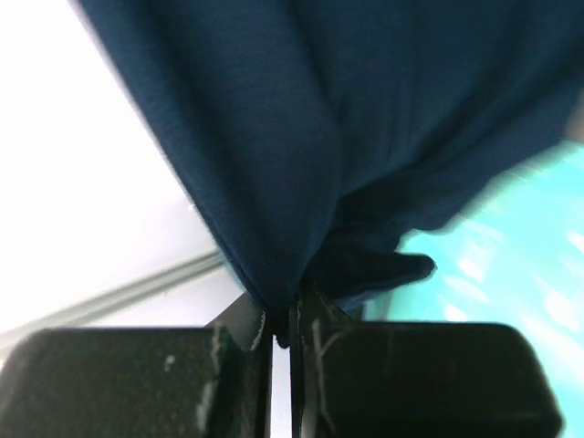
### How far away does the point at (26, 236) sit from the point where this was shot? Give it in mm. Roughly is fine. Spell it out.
Four hundred fifty-seven millimetres.

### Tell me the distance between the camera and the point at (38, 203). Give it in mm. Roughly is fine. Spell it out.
Four hundred forty-seven millimetres.

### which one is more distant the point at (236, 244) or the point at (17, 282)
The point at (17, 282).

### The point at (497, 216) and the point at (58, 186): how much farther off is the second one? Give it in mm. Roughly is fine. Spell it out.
One hundred thirty-four millimetres.

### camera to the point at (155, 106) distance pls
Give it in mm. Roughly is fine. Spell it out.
One hundred seven millimetres.

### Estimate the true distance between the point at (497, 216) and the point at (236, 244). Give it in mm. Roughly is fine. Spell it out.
Two hundred ninety-three millimetres.

